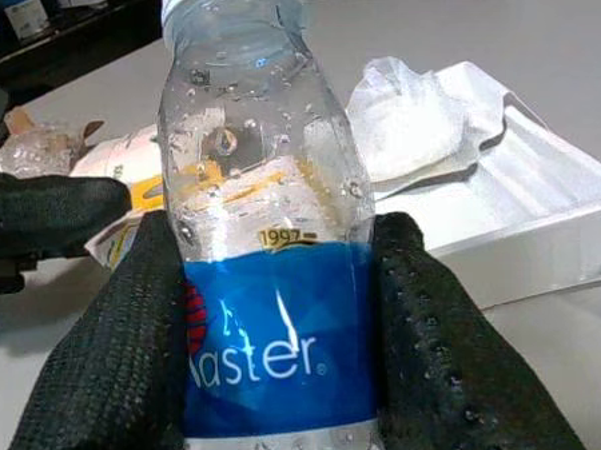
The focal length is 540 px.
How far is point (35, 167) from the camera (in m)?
0.376
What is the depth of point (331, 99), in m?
0.096
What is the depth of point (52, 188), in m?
0.209
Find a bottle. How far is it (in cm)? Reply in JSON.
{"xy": [266, 317], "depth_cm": 7.2}
